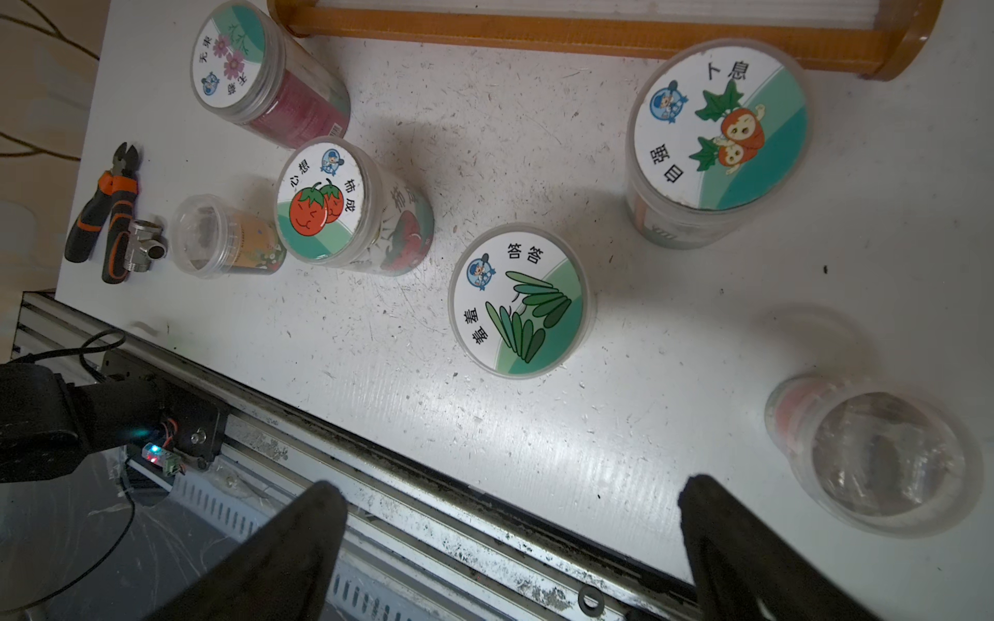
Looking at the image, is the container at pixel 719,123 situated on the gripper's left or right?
Right
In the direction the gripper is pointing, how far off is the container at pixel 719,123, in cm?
12.7 cm
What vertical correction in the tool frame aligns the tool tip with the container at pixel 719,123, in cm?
Up by 8.5 cm
